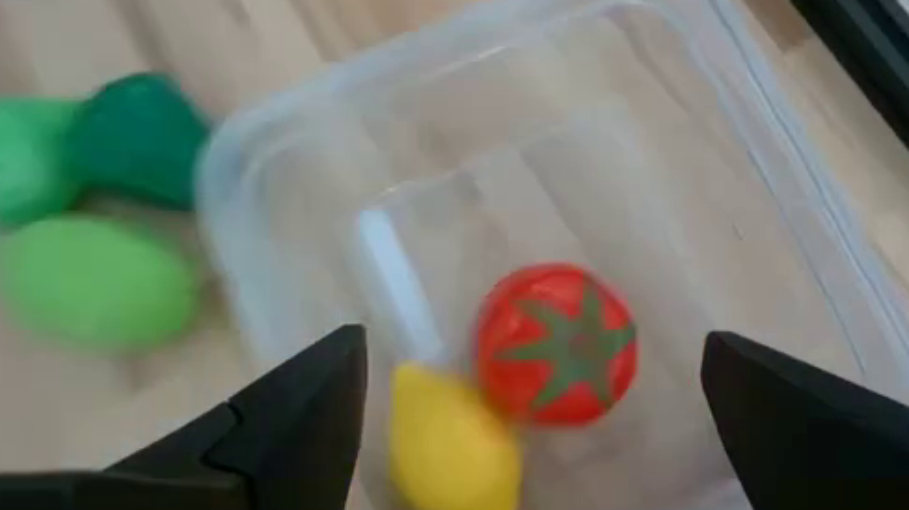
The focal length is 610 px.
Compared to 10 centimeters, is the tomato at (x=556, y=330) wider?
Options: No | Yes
No

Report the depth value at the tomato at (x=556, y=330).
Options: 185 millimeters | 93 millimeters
185 millimeters

